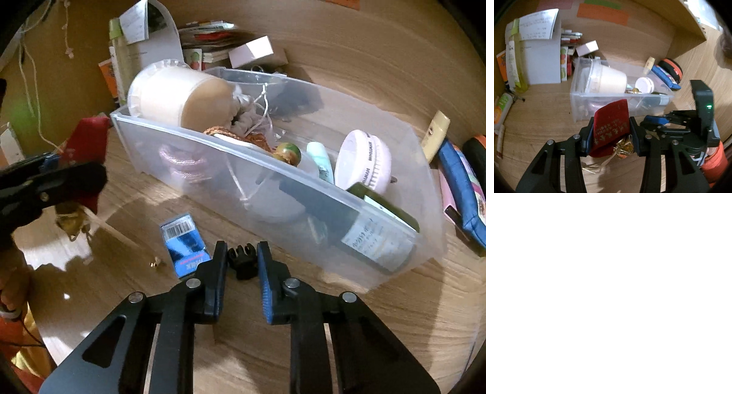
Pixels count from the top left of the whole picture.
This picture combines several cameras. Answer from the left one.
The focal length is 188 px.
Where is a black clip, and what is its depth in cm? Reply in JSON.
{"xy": [243, 262], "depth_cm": 11.2}
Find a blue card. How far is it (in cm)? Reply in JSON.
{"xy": [185, 245], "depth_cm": 12.9}
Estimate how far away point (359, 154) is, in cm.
11.0
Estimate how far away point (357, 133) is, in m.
0.122
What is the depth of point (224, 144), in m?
0.086
